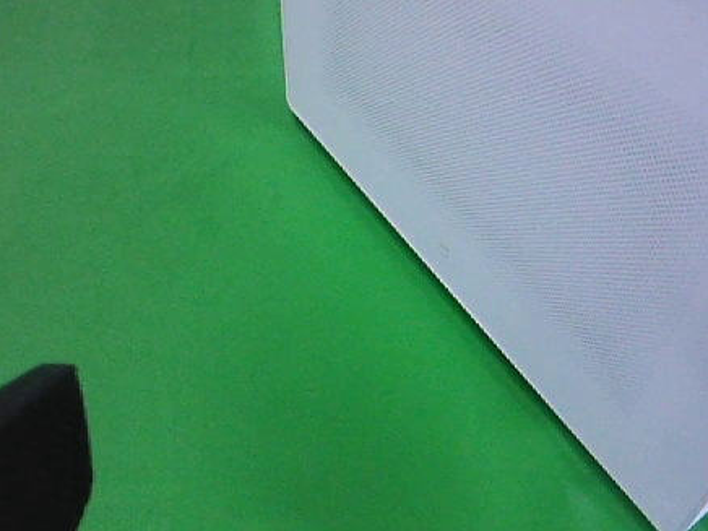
| point (41, 15) depth | 60.6cm |
| deeper object, point (608, 276) vs point (85, 270) | point (85, 270) |
| point (676, 426) vs point (267, 88) farther | point (267, 88) |
| shallower of point (494, 439) and point (289, 271) | point (494, 439) |
| spatial distance point (267, 88) to point (608, 276) | 32.9cm |
